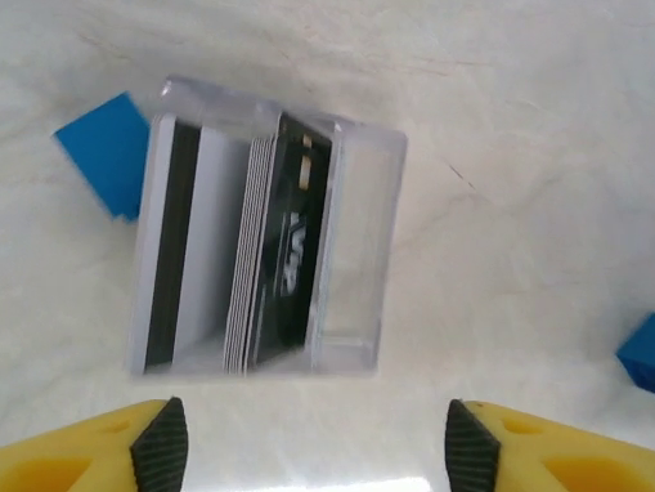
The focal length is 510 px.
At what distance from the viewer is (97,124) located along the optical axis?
0.187 meters

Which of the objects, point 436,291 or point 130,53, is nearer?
point 130,53

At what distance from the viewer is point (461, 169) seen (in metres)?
0.274

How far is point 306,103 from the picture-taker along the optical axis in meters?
0.244

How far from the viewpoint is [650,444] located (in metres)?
0.337

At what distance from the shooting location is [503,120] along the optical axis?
0.280m

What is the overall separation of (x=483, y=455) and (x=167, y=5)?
8.68 inches

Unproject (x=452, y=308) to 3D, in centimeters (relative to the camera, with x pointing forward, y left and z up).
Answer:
(28.0, -6.8, -3.4)

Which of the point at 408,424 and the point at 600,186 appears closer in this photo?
the point at 408,424

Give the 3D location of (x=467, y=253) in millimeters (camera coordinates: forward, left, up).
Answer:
(280, -77, -4)

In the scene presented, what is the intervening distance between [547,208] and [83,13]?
25.9cm

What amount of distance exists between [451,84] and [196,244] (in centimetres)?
16.8

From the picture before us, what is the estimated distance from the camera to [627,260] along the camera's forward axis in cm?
31.7

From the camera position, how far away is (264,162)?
17.6 cm

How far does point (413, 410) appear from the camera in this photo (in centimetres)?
27.8

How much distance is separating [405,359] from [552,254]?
0.357 feet

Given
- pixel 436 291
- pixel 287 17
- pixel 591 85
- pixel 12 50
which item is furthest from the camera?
pixel 591 85

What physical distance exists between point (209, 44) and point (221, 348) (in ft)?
0.448

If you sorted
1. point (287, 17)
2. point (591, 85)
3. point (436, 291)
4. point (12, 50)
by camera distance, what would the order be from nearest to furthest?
1. point (12, 50)
2. point (287, 17)
3. point (436, 291)
4. point (591, 85)

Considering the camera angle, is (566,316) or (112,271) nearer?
(112,271)

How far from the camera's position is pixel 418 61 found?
261 mm

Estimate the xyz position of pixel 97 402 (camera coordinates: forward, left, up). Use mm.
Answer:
(225, 104, -71)

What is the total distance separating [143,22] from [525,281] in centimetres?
24.1
